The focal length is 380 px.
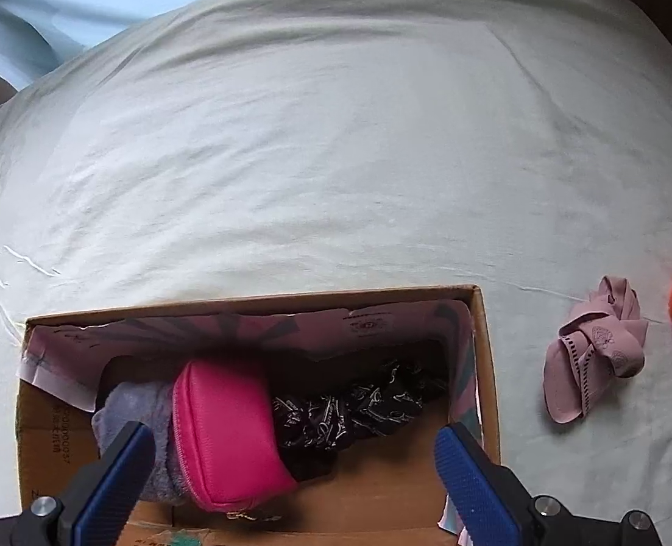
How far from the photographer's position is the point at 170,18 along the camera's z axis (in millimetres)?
443

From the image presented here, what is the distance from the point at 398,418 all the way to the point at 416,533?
8.8 cm

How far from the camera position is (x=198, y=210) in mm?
333

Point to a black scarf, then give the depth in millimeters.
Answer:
(353, 407), 222 millimeters

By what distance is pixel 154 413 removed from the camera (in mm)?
211

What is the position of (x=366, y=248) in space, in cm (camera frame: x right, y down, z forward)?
(2.4, -1.9, 29.7)

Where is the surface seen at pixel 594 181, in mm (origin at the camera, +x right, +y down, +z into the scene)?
(250, -96, 289)

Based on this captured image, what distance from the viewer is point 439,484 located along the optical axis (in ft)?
0.733

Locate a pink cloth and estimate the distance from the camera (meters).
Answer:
(593,355), 0.208 meters

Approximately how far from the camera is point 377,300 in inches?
7.39

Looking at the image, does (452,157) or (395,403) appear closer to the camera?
(395,403)

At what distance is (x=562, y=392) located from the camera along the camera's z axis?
0.717ft

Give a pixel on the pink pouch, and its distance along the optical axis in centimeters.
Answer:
[228,437], 19.7 centimeters

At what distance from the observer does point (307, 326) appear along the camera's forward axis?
0.684 feet

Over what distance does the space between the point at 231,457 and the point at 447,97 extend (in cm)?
36.8

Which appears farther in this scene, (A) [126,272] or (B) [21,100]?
(B) [21,100]

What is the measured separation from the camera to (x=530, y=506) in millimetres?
67

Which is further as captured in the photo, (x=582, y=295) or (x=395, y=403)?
(x=582, y=295)

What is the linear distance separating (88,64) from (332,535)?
2.549ft

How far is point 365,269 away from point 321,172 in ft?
0.332

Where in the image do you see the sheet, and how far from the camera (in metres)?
[322, 154], 0.335 metres
